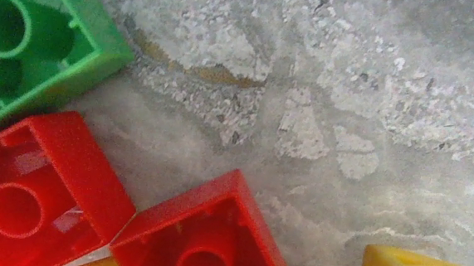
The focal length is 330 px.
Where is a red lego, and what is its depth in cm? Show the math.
Pixel: (61, 204)
Edges: (5, 130), (68, 261)
Size in the image = sqrt((68 - 5)**2 + (261 - 130)**2) = 145 px
Physical size ~ 3.2 cm
Distance from the camera = focal length * physical size / size in the image = 330 * 3.2 / 145 = 7.3 cm
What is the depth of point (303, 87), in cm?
8.8
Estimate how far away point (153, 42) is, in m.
0.09
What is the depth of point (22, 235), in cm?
7.2
